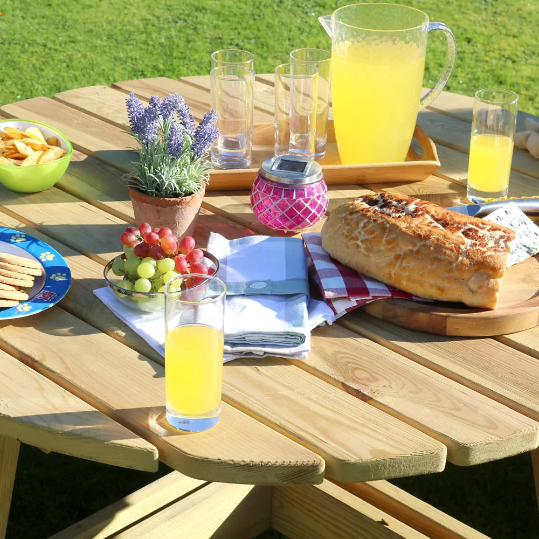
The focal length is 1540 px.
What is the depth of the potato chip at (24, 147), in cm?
221.1
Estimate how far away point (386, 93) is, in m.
2.28
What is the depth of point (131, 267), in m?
1.94
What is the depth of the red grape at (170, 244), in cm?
193.7
